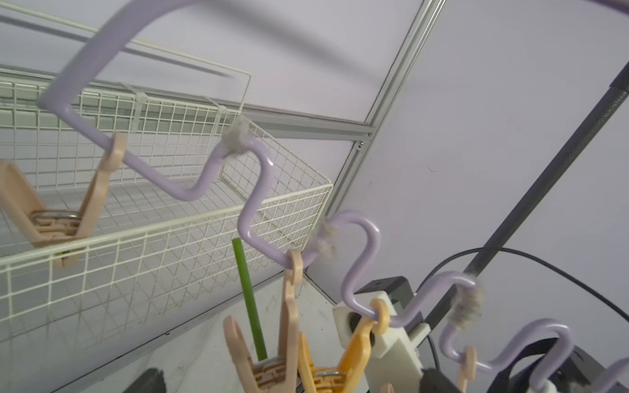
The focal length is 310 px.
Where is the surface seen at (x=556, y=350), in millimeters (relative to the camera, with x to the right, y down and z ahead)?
(144, 87, 190)

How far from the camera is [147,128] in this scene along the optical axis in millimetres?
280

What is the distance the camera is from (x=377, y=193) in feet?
2.481

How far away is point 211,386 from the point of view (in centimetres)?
48.0

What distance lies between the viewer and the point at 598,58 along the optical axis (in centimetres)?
53.3

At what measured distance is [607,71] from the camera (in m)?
0.529

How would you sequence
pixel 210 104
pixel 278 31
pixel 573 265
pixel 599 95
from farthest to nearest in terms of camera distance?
pixel 573 265, pixel 599 95, pixel 278 31, pixel 210 104

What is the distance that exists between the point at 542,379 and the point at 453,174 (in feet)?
1.720

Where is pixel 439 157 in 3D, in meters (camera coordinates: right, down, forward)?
(0.262, -0.076, 0.676)

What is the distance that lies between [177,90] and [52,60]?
4.27 inches

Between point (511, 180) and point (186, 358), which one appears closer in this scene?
point (186, 358)

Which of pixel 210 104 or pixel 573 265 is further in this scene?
pixel 573 265

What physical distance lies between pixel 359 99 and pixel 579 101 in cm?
36.7

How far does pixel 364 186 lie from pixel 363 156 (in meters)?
0.069

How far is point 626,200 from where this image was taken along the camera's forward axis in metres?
0.533

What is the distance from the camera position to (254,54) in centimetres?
37.2

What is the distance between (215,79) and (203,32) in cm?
4.9

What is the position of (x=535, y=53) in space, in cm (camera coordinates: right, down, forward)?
(38.3, -23.3, 57.4)

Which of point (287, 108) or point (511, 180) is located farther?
point (511, 180)

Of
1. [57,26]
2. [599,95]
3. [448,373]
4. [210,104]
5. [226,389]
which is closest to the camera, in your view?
[57,26]

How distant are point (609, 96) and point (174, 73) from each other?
42.3cm

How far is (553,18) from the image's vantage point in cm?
55.8

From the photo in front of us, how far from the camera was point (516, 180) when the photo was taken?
0.608m
